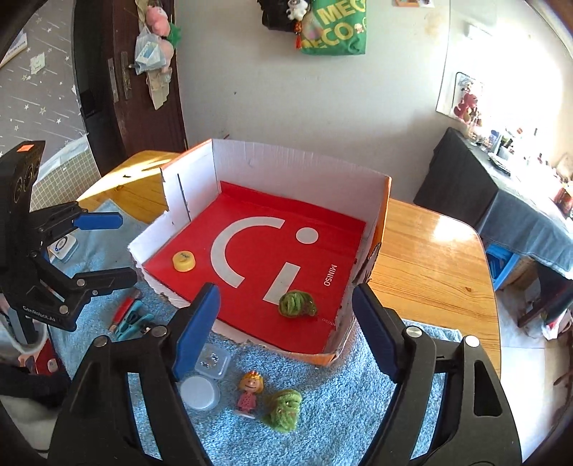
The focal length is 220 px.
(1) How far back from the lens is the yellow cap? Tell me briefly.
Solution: 25.9 centimetres.
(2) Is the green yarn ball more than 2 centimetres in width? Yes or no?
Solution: Yes
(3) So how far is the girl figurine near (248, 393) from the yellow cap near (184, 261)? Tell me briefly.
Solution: Estimated: 17.5 centimetres.
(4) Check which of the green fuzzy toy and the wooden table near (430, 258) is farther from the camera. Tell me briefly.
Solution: The wooden table, I'd say.
